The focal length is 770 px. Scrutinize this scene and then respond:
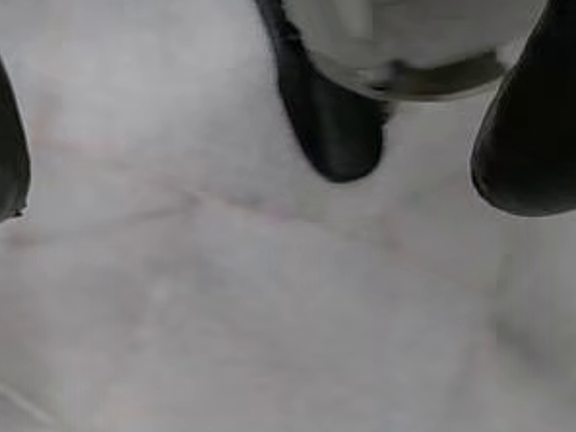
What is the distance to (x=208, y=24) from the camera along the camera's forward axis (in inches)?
24.10

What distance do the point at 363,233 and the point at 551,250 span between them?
0.153 meters

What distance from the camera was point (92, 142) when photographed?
596 mm

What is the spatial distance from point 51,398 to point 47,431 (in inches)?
1.00

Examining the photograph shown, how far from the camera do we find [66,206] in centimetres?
59.1

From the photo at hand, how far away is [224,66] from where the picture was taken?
0.612 meters

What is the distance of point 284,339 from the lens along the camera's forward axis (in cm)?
60.6

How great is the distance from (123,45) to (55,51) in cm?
5.3

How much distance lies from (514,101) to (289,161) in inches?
20.51

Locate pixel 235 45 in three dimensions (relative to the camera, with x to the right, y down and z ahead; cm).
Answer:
(-4.2, -13.4, 61.3)

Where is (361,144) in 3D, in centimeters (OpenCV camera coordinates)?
(5.6, -5.5, 60.4)

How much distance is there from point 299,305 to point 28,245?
8.46 inches

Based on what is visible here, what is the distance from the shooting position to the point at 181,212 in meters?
0.601

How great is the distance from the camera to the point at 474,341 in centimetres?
62.0

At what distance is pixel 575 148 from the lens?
8.6 centimetres

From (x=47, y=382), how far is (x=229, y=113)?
251 millimetres

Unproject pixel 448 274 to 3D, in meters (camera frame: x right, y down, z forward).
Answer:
(0.127, 0.047, 0.622)

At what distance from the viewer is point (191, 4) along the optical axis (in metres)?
0.611
